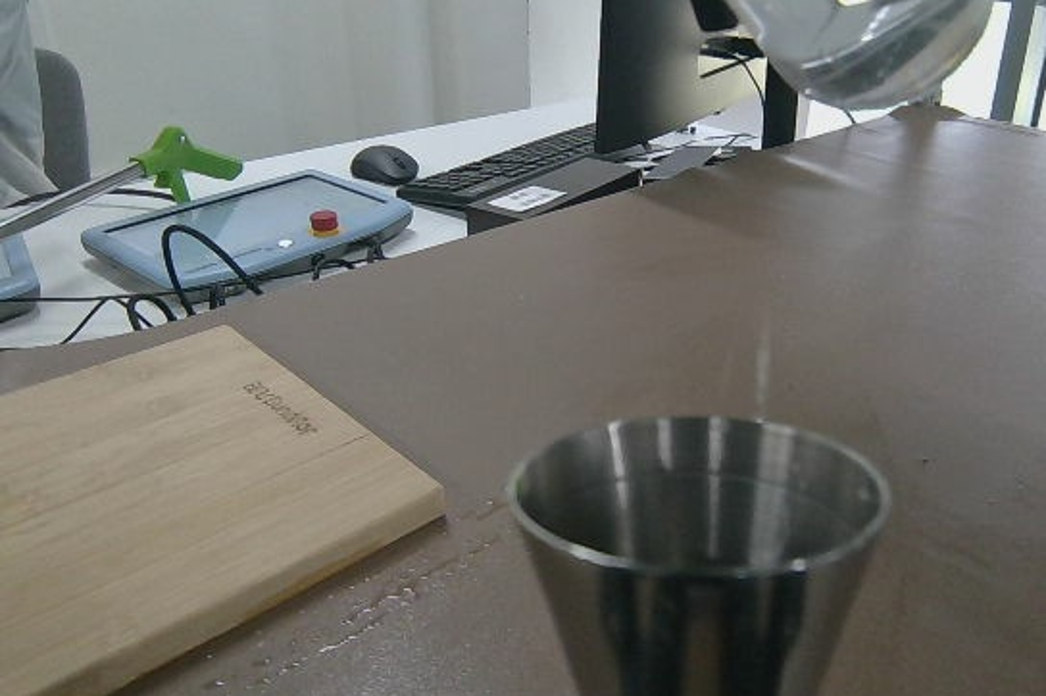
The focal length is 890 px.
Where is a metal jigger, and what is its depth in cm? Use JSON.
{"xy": [698, 545], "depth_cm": 13.4}
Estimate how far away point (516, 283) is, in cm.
68.4
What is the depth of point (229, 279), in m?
0.876
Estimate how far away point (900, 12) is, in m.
0.170
